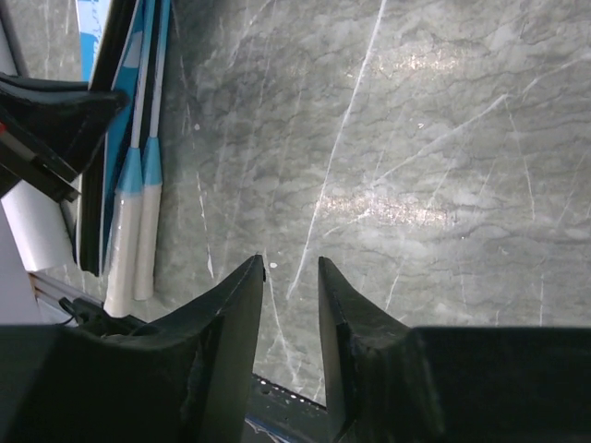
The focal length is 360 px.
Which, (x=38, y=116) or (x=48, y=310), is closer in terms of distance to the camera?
(x=38, y=116)

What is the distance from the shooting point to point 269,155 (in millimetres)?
290

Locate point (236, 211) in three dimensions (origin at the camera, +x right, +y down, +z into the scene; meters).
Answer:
(-0.059, -0.007, 0.329)

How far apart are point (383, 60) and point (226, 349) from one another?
0.655 feet

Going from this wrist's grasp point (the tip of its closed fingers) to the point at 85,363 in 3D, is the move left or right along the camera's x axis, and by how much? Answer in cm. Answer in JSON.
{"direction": "left", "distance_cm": 1.6}

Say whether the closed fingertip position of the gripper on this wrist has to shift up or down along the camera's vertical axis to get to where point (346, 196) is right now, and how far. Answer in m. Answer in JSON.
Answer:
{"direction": "up", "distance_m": 0.035}

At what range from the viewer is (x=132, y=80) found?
0.300 metres

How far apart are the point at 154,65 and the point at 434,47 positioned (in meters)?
0.230

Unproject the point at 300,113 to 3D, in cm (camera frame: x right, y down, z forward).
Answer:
(-0.1, -7.7, 26.3)

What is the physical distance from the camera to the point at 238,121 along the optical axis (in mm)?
299

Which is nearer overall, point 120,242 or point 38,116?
point 38,116

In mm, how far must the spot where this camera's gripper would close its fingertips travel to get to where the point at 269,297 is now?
197

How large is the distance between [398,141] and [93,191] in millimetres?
262

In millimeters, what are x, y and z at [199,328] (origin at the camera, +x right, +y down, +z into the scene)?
(-22, 23, 77)

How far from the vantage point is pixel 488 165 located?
0.203 metres

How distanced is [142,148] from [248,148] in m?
0.115

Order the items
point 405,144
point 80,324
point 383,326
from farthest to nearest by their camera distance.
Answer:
point 80,324 > point 405,144 > point 383,326

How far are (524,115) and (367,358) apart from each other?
7.58 inches

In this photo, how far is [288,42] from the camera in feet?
0.830

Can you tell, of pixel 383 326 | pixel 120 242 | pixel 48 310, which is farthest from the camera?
pixel 48 310

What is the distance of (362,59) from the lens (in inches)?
8.92

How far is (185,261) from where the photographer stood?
399mm

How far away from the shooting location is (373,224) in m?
0.254

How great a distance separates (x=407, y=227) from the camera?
0.240m

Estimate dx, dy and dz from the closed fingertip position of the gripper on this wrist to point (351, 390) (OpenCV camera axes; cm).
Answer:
(1.3, 0.8, -9.4)

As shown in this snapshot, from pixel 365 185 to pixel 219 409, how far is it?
19.6 centimetres

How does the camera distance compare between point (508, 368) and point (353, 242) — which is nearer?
point (508, 368)
